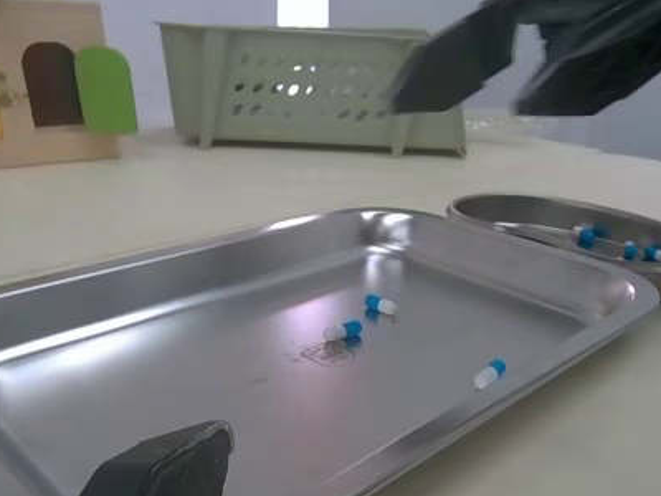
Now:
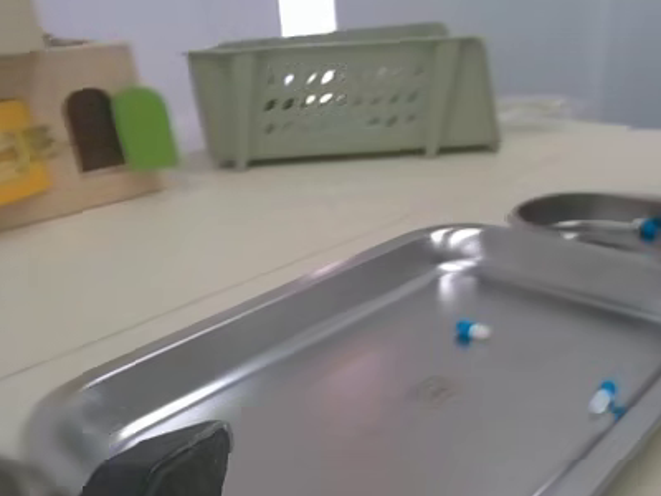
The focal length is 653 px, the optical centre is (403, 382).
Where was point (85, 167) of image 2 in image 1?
[41, 122]
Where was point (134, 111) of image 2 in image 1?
[97, 72]
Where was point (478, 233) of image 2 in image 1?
[408, 219]
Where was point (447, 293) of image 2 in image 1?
[372, 273]
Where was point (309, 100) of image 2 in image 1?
[280, 85]
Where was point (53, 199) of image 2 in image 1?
[4, 149]
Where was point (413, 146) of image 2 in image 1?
[380, 143]
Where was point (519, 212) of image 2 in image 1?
[458, 205]
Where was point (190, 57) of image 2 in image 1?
[163, 27]
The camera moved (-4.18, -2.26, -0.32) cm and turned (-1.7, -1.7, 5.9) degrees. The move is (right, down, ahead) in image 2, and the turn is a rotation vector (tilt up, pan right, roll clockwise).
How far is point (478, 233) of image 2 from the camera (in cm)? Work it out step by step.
Same point in image 1: (408, 219)
Lens distortion: small
Corrected for the turn = (408, 219) rotated by (1.7, 1.7, -5.9) degrees = (410, 198)
Disparity in x = 410 - 478 = -68 px
Pixels from centre = 410 - 403 = 7 px
Depth = (focal length * move right - pixels from centre * move ahead) / disparity = (653 * (-4.18) - 7 * (-0.32)) / (-68) = (-2729.54 - (-2.24)) / (-68) = -2727.3 / (-68) = 40.1 cm
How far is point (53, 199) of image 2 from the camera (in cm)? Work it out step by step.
Same point in image 1: (4, 149)
Lens distortion: too large to triangulate
Depth by eye: about 55.0 cm
